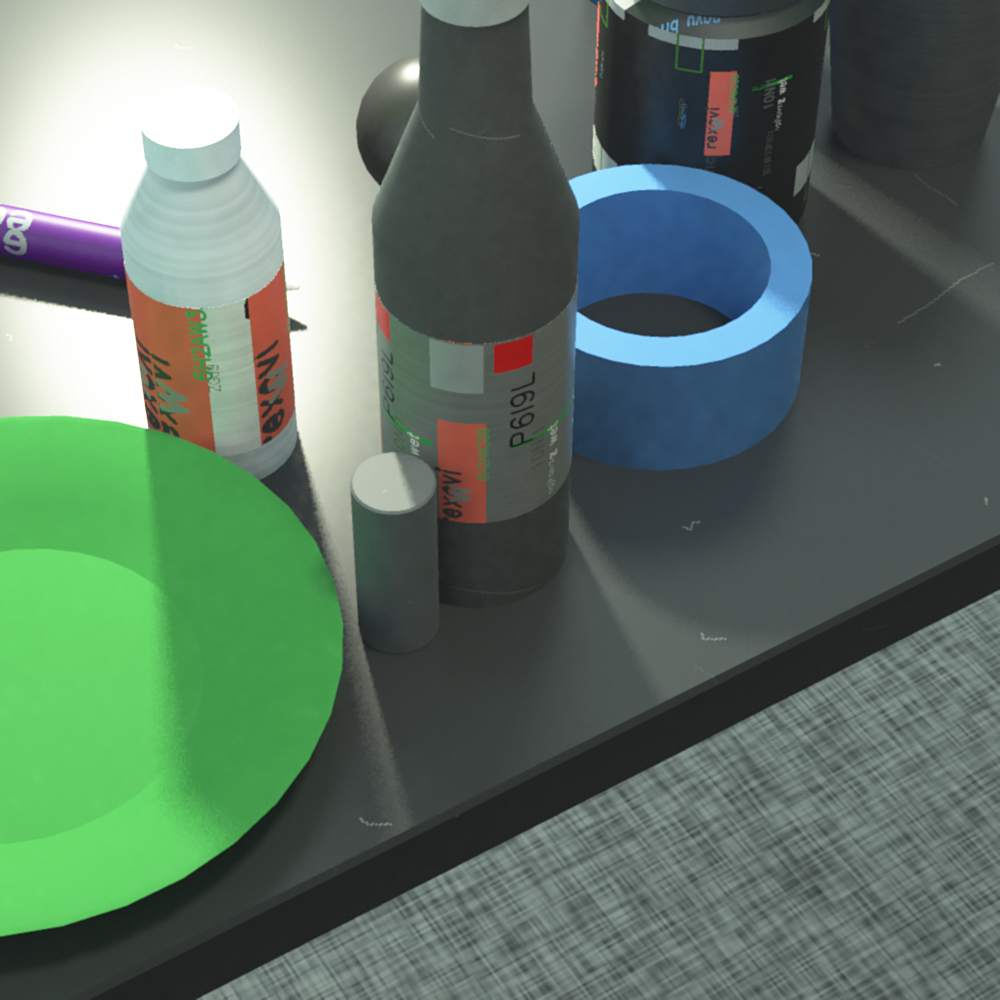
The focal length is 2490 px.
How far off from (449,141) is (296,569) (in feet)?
0.543

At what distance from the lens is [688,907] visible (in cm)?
161.2

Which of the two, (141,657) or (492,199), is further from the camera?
(141,657)

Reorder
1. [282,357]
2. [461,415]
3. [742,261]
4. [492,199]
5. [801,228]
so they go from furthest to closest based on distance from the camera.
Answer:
[801,228] → [742,261] → [282,357] → [461,415] → [492,199]

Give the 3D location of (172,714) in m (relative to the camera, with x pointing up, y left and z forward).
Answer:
(-0.066, 0.100, 0.760)

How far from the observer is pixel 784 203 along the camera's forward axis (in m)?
0.900

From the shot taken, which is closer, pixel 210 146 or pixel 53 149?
pixel 210 146

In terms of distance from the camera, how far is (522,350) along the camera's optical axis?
28.28 inches

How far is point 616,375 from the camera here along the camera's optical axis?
2.656ft

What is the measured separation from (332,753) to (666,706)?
104 millimetres

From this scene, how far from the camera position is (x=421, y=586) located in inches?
30.03

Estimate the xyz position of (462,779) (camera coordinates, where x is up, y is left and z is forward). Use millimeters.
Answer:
(-84, 11, 748)

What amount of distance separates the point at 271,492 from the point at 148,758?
10.1 cm

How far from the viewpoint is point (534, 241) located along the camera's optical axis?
27.39 inches

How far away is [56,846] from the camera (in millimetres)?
723

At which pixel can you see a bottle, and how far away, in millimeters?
[209,286], 767 millimeters

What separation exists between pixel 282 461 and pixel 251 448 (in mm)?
19

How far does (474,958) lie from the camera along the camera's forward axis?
158.5 centimetres
